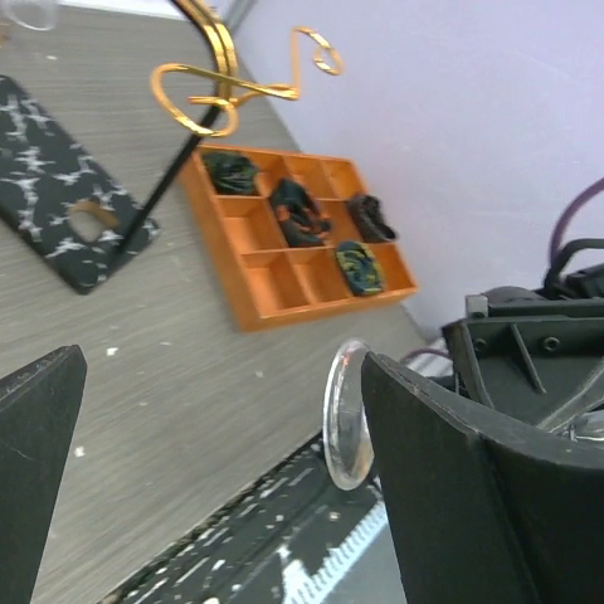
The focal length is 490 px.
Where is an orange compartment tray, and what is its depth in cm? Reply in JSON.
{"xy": [277, 283], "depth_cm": 66.9}
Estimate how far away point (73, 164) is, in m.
0.566
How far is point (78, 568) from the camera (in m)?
0.403
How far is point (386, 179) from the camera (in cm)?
84.8
